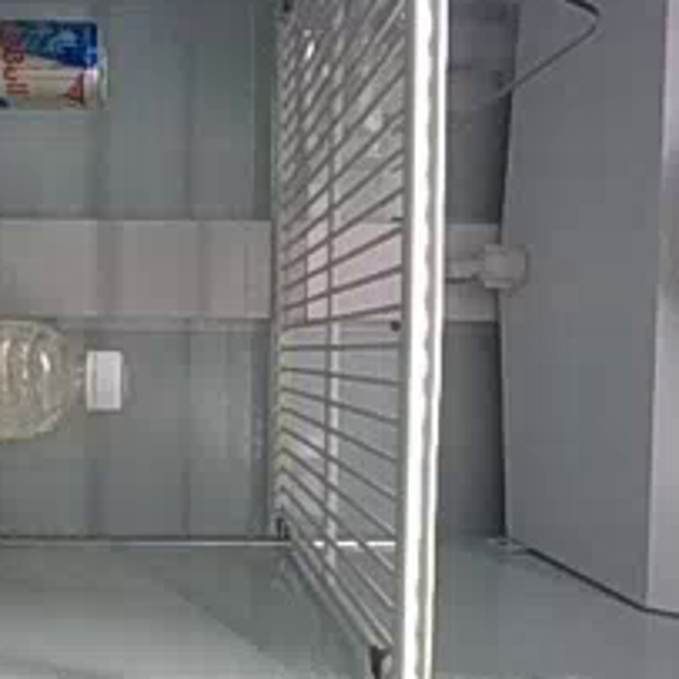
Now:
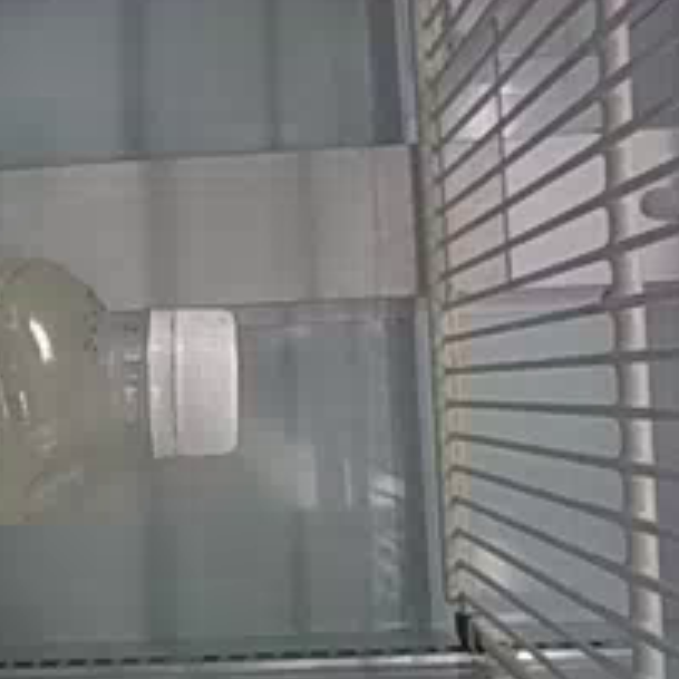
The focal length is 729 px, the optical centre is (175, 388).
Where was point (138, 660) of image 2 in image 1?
[79, 536]
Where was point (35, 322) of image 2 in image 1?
[43, 355]
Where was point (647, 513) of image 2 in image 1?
[333, 453]
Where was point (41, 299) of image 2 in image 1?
[48, 349]
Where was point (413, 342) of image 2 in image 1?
[267, 348]
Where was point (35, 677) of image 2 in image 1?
[13, 544]
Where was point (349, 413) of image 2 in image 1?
[223, 390]
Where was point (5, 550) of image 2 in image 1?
out of view
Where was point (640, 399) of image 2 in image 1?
[333, 397]
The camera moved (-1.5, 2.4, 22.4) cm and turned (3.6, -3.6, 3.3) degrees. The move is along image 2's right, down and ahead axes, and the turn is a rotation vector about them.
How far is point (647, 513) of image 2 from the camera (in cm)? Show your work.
In image 1: (333, 453)
Lens distortion: small
Without the rotation = (333, 453) rotated by (-3.6, 3.6, -3.3) degrees = (388, 490)
Disparity in x = 388 - 647 = -259 px
Pixels from centre = 388 - 175 = 213 px
Depth = (focal length × move right - pixels from centre × move ahead) / disparity = (729 × (-1.5) - 213 × 22.4) / (-259) = (-1093.5 - 4771.2) / (-259) = -5864.7 / (-259) = 22.6 cm
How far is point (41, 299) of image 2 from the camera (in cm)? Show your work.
In image 1: (48, 349)
Lens distortion: small
Without the rotation = (48, 349) rotated by (-3.6, 3.6, -3.3) degrees = (94, 401)
Disparity in y = 401 - 299 = 102 px
Pixels from centre = 401 - 388 = 13 px
Depth = (focal length × move down - pixels from centre × move ahead) / disparity = (729 × 2.4 - 13 × 22.4) / 102 = (1749.6 - 291.2) / 102 = 1458.4 / 102 = 14.3 cm
